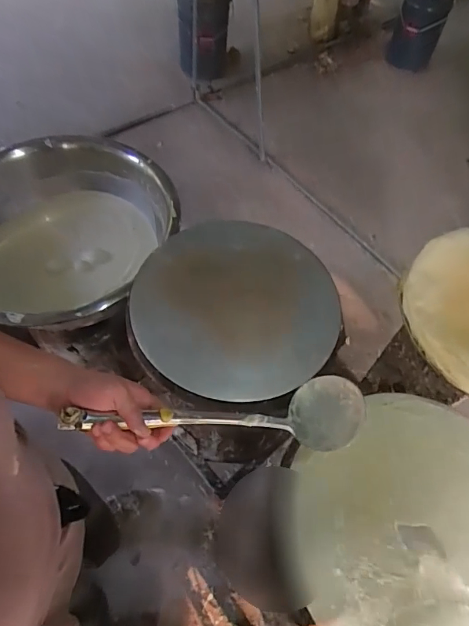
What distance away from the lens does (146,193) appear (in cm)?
121.4

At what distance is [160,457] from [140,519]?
7.56 inches

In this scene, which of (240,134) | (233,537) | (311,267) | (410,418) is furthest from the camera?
(240,134)

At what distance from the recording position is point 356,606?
1.847 ft

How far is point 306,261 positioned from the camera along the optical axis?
0.914 m

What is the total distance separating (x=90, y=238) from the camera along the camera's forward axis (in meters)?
1.196

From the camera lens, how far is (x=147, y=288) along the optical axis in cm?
85.5

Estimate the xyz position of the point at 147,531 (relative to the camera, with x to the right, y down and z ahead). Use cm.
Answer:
(-27.3, 68.8, 136.0)

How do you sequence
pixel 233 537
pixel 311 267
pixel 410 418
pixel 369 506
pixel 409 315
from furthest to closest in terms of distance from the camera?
pixel 233 537
pixel 311 267
pixel 409 315
pixel 410 418
pixel 369 506

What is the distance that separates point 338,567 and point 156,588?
0.906 m

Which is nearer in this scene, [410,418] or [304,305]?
[410,418]

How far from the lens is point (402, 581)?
0.587 m

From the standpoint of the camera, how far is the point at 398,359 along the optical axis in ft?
3.499

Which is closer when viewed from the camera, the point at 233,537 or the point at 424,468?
the point at 424,468

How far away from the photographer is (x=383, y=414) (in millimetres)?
718

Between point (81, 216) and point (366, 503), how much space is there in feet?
3.384

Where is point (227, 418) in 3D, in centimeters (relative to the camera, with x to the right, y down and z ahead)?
(-0.8, 12.3, 50.4)

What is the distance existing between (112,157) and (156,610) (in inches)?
50.70

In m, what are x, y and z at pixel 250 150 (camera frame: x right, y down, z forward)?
(0.088, -0.893, 2.383)

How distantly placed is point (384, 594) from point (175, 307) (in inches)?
22.46

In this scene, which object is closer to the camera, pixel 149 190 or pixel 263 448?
pixel 263 448

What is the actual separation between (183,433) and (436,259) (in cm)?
67.5

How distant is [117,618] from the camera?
1210 mm
